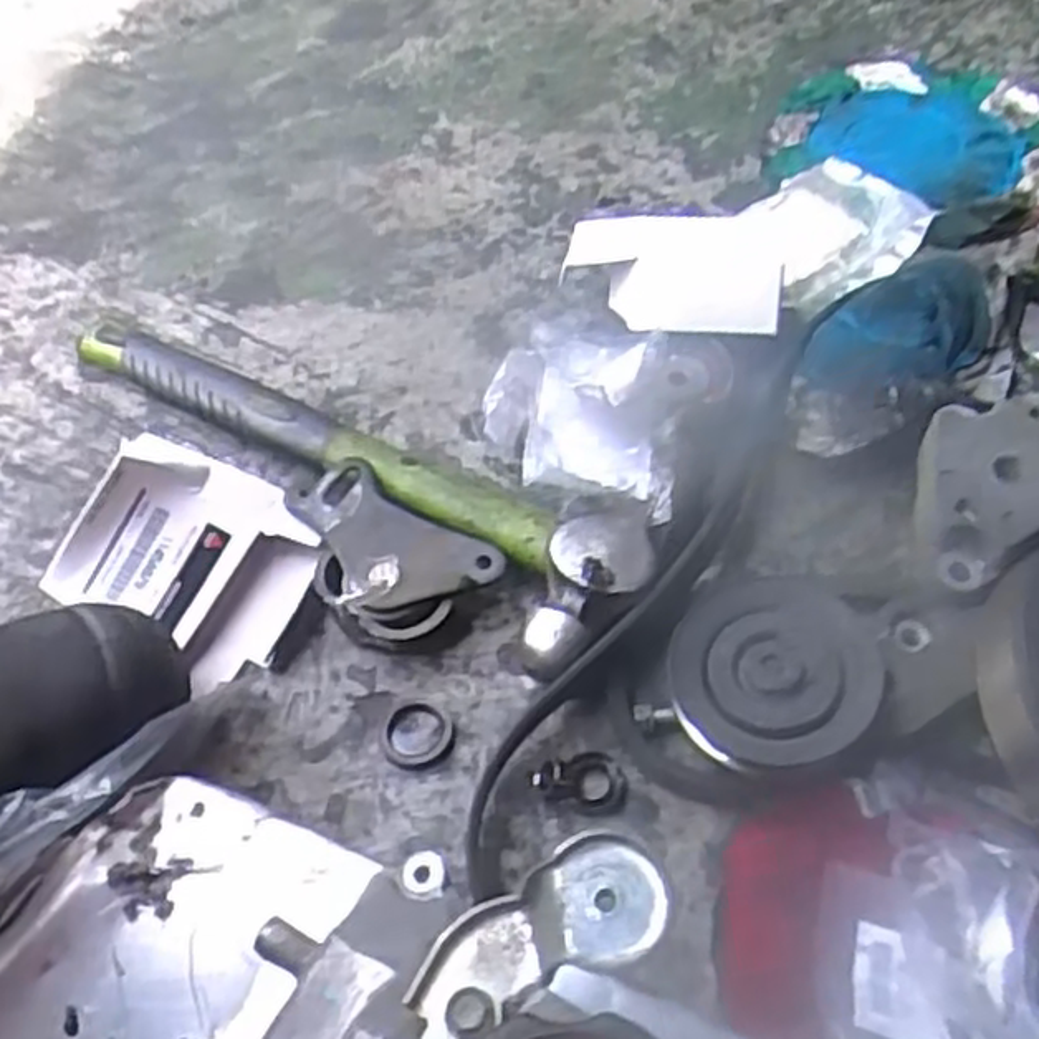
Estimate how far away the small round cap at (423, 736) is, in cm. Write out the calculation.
Endpoints: (382, 736), (456, 736)
Actual size ≈ 3.4 cm
Size in pixels = 456 - 382 = 74 px
Focal length ≈ 1090 px
Depth = focal length × actual size / size in pixels = 1090 × 3.4 / 74 = 50.1 cm
